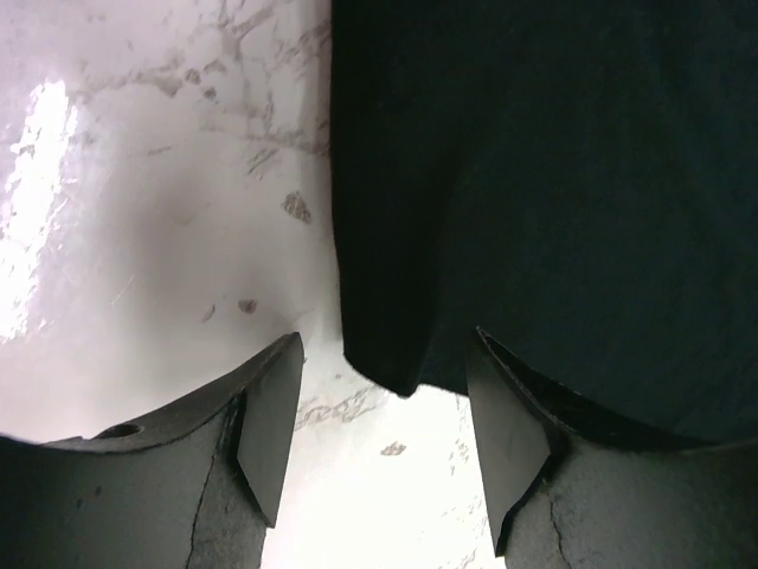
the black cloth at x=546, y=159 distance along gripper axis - 0.06 m
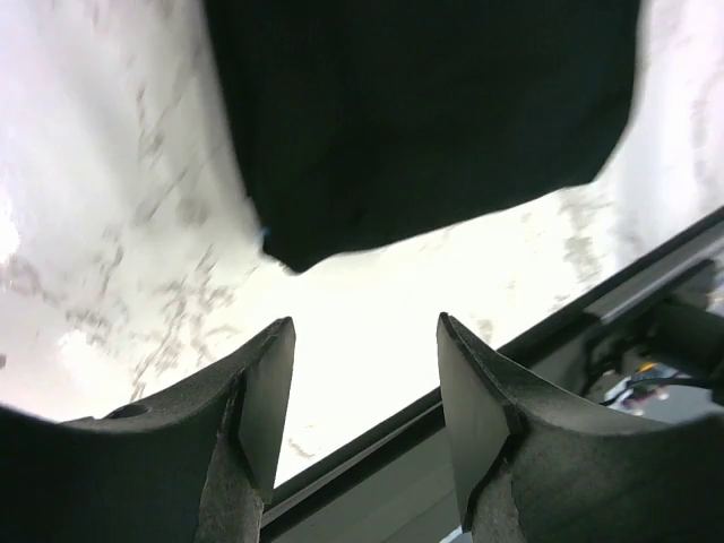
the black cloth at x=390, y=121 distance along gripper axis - 0.11 m
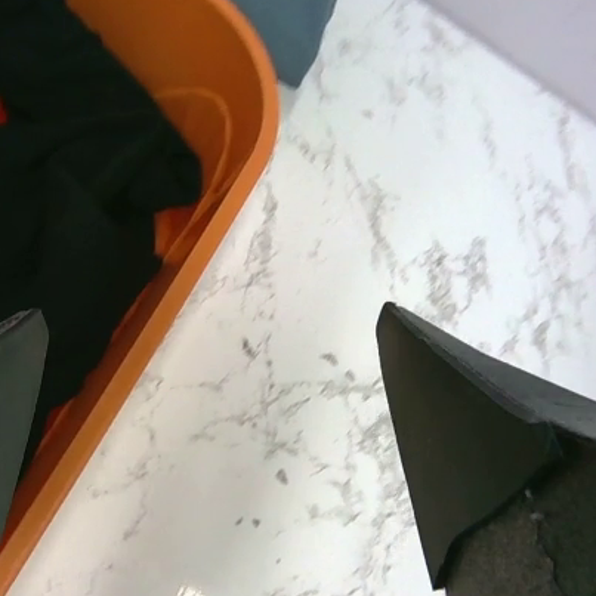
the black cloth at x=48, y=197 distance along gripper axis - 0.14 m
